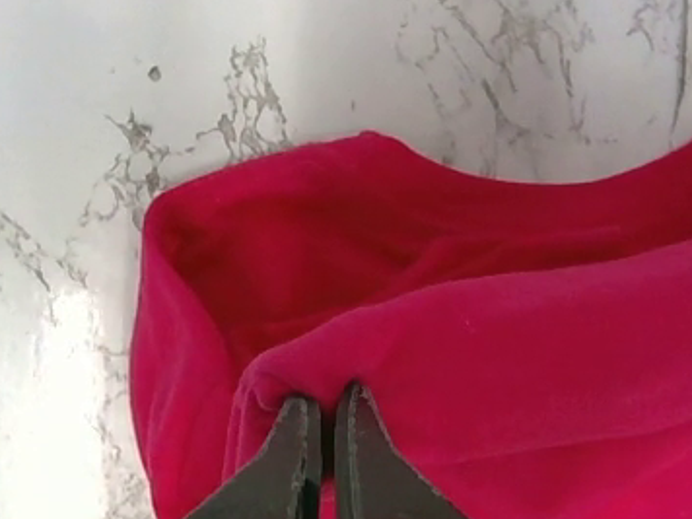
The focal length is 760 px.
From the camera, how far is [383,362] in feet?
0.480

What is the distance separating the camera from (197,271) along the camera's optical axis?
247 mm

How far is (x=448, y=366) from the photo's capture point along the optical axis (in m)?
0.153

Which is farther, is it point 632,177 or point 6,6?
point 632,177

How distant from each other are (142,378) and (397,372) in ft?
0.412

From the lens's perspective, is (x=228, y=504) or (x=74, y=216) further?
(x=74, y=216)

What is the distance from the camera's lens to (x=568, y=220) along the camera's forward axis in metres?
0.264

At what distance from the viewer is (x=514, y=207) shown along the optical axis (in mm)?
263

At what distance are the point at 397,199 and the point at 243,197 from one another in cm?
5.1

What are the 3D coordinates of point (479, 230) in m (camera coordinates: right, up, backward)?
(0.045, 0.009, -0.258)

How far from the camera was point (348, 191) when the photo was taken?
0.254 meters

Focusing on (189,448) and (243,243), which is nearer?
(189,448)

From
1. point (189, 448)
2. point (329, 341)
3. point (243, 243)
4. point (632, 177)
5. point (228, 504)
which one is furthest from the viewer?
point (632, 177)

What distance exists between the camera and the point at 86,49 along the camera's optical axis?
0.249 meters

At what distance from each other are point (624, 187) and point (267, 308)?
0.133m

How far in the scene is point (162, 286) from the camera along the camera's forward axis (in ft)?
0.773

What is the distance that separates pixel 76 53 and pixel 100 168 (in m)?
0.037

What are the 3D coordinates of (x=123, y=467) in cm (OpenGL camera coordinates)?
(-7.7, -7.2, -25.7)

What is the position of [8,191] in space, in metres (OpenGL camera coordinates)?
(-0.110, 0.022, -0.248)

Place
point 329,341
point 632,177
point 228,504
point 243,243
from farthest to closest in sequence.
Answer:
point 632,177 > point 243,243 > point 329,341 > point 228,504

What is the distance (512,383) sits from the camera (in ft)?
0.521

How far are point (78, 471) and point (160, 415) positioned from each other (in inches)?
1.79

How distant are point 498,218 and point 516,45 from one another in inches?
2.42
